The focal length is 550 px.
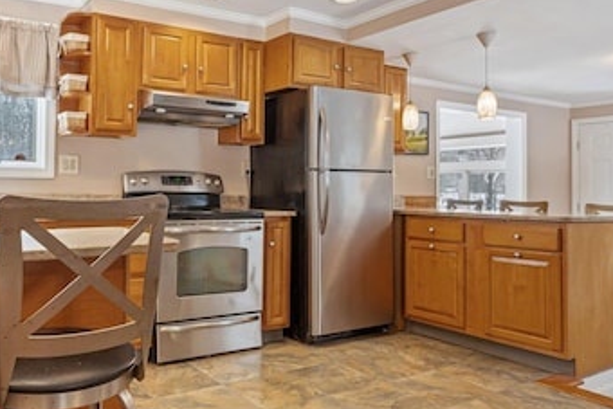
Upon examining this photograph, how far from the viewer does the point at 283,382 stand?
3.02 m

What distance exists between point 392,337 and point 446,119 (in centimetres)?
389

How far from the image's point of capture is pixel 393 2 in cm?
385

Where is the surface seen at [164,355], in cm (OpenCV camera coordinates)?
(-87, 93, 327)

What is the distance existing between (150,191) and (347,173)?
4.62 feet

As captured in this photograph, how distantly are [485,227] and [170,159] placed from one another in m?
2.23

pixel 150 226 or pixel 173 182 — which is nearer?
pixel 150 226

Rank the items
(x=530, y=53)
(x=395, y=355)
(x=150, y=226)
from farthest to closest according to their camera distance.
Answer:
(x=530, y=53), (x=395, y=355), (x=150, y=226)

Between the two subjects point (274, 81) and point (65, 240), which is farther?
point (274, 81)

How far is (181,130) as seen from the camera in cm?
406

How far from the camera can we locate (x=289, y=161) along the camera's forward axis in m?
4.00

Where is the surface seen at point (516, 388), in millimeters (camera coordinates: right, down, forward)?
(1091, 978, 3121)

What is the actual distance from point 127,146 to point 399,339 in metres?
2.41

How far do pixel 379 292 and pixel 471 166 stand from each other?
3.43 meters

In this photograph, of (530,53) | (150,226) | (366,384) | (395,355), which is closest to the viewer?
(150,226)

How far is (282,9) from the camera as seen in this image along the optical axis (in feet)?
12.9

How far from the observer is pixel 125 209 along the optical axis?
120cm

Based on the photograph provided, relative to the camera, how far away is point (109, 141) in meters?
3.74

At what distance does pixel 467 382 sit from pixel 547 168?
4557 mm

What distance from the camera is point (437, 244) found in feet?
13.3

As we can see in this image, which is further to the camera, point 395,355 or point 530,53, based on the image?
point 530,53

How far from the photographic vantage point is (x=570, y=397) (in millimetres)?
3018

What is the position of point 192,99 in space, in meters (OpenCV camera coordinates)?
(-0.77, -0.70, 3.58)
